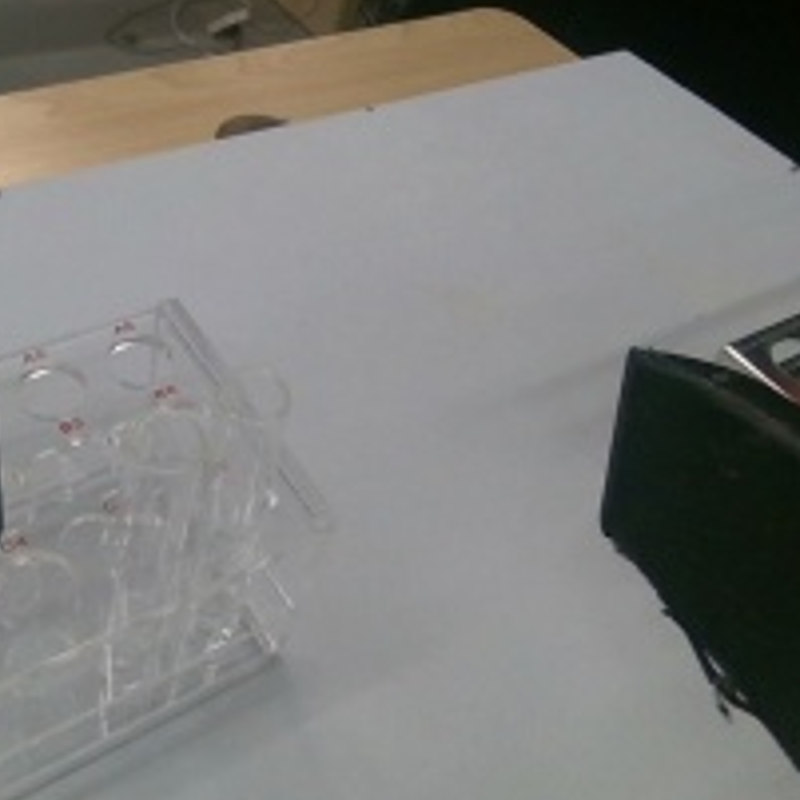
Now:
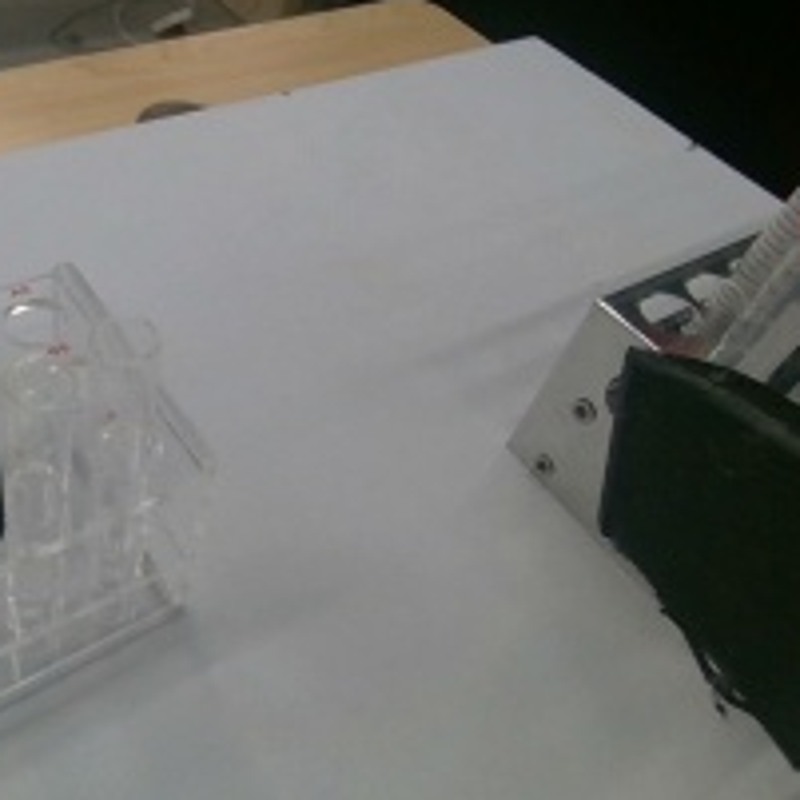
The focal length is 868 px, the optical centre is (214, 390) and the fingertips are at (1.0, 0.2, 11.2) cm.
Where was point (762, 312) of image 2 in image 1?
out of view
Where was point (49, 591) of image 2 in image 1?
[149, 643]
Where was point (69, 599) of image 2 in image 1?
[167, 650]
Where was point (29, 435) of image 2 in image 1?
[138, 484]
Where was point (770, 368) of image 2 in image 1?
out of view
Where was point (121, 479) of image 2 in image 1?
[231, 533]
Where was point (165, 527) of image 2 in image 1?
[269, 579]
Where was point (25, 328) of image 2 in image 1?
[129, 367]
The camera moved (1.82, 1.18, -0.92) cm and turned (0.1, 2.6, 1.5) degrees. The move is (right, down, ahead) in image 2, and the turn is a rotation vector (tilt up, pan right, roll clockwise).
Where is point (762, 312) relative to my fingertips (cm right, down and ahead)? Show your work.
Match in image 1: out of view, so can't triangulate
Estimated depth ≈ 23.3 cm
Right of the camera ≈ 14.9 cm
Down from the camera ≈ -2.1 cm
From the fingertips = (right, down, depth) − fingertips = (14.9, -2.1, 23.3) − (1.0, 0.2, 11.2) = (13.9, -2.3, 12.1) cm
Between the fingers? no
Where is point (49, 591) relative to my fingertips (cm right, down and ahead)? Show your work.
Match in image 1: (149, 643)
Lens distortion: small
With the camera's turn undone = (149, 643) rotated by (-0.1, -2.6, -1.5) degrees = (116, 648)
Disparity in x = 116 − 49 = 67 px
Pixels from centre = 116 − 214 = -98 px
Depth = (focal length × move right − pixels from centre × move ahead) / disparity = (868 × 1.82 − (-98) × (-0.92)) / 67 = (1579.76 − 90.16) / 67 = 1489.6 / 67 = 22.2 cm
Right of the camera = (x − centre x) × depth / focal length = (49 − 214) × 22.2 / 868 = -4.2 cm
Down from the camera = (y − centre y) × depth / focal length = (591 − 390) × 22.2 / 868 = 5.1 cm
From the fingertips = (right, down, depth) − fingertips = (-4.2, 5.1, 22.2) − (1.0, 0.2, 11.2) = (-5.2, 4.9, 11.0) cm
Between the fingers? no
